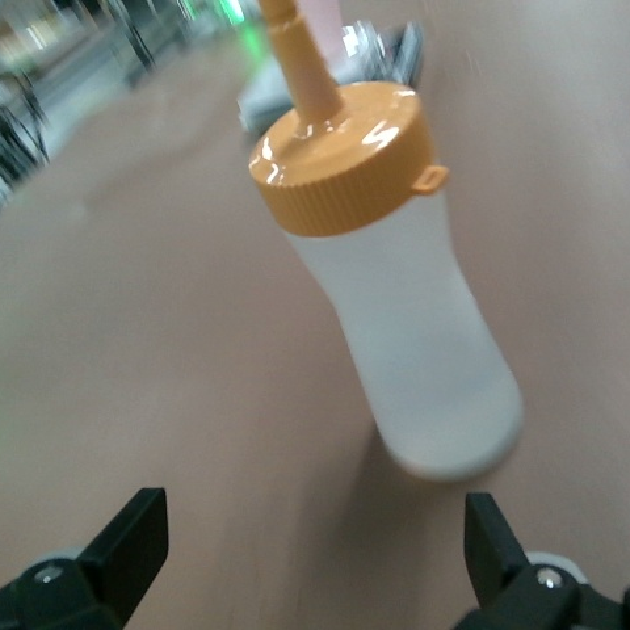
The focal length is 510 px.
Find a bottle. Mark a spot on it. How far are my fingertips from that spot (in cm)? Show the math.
Where the fingertips would meet: at (320, 502), depth ≈ 16.4 cm
Bottle: at (348, 177), depth ≈ 12.8 cm
Forward = object depth - fingertip depth = 12.8 - 16.4 = -3.6 cm
Right of the fingertips ≈ 1.0 cm
Down from the fingertips ≈ -9.5 cm
Total distance = √(forward² + right² + down²) = √((-3.6)² + 1.0² + (-9.5)²) = 10.2 cm
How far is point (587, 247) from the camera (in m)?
0.293
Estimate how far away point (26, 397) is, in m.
0.388
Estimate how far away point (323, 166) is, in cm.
13.0
